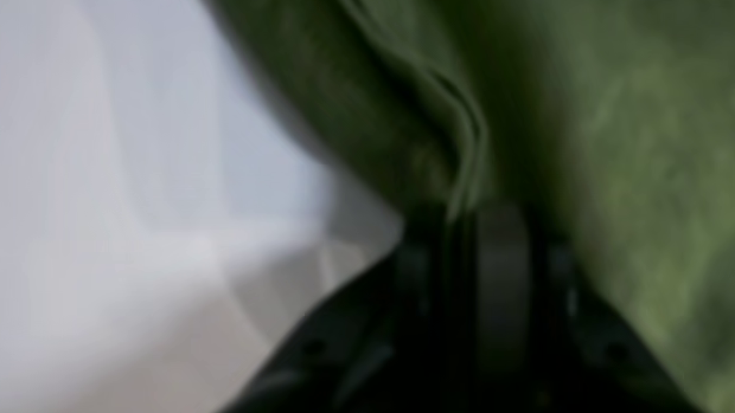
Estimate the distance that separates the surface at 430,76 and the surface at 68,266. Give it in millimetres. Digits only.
76
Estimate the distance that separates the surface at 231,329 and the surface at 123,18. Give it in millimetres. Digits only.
62
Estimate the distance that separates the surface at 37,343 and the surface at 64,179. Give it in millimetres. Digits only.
31
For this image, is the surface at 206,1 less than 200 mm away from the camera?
Yes.
